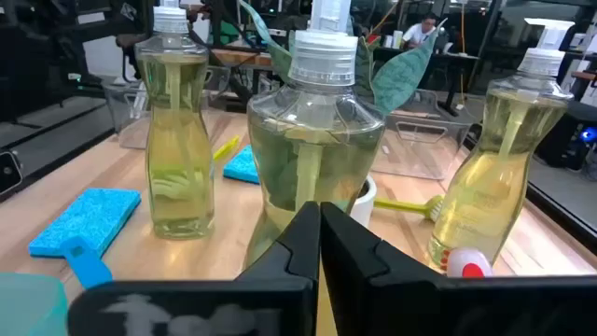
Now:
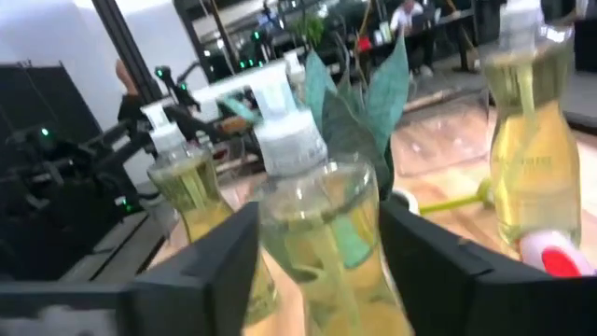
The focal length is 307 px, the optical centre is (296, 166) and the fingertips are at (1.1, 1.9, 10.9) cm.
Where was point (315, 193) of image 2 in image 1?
[324, 114]
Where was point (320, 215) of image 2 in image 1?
[318, 135]
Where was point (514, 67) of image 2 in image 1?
[512, 106]
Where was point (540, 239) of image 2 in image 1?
[467, 256]
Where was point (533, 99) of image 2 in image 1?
[512, 143]
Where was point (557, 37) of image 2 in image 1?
[559, 97]
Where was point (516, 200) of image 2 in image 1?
[457, 221]
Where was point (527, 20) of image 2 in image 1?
[544, 68]
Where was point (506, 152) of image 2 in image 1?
[467, 180]
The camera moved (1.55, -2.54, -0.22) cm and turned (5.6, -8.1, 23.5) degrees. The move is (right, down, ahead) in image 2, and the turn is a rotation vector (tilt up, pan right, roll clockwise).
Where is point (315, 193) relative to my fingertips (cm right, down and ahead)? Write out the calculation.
Match in image 1: (324, 114)
Lens distortion: small
Corrected for the turn = (324, 114) rotated by (-5.6, 8.1, -23.5) degrees = (349, 127)
Disparity in y = 127 − 193 = -66 px
Pixels from centre = 127 − 166 = -39 px
Depth = (focal length × move down − pixels from centre × move ahead) ÷ disparity = (307 × (-2.54) − (-39) × (-0.22)) ÷ (-66) = (-779.78 − 8.58) ÷ (-66) = -788.36 ÷ (-66) = 11.9 cm
Right of the camera = (x − centre x) × depth ÷ focal length = (315 − 296) × 11.9 ÷ 307 = 0.7 cm
Down from the camera = (y − centre y) × depth ÷ focal length = (193 − 166) × 11.9 ÷ 307 = 1.0 cm
Offset = (right, down, depth) − fingertips = (0.7, 1.0, 11.9) − (1.1, 1.9, 10.9) = (-0.4, -0.9, 1.0) cm
Would closing now pinch that exact spot? maybe
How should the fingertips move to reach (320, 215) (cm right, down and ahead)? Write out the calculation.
Match in image 1: (318, 135)
Lens distortion: small
Corrected for the turn = (318, 135) rotated by (-5.6, 8.1, -23.5) degrees = (353, 149)
Disparity in y = 149 − 215 = -66 px
Pixels from centre = 149 − 166 = -17 px
Depth = (focal length × move down − pixels from centre × move ahead) ÷ disparity = (307 × (-2.54) − (-17) × (-0.22)) ÷ (-66) = (-779.78 − 3.74) ÷ (-66) = -783.52 ÷ (-66) = 11.9 cm
Right of the camera = (x − centre x) × depth ÷ focal length = (320 − 296) × 11.9 ÷ 307 = 0.9 cm
Down from the camera = (y − centre y) × depth ÷ focal length = (215 − 166) × 11.9 ÷ 307 = 1.9 cm
Offset = (right, down, depth) − fingertips = (0.9, 1.9, 11.9) − (1.1, 1.9, 10.9) = (-0.2, 0.0, 1.0) cm
Would closing now pinch that exact spot? maybe
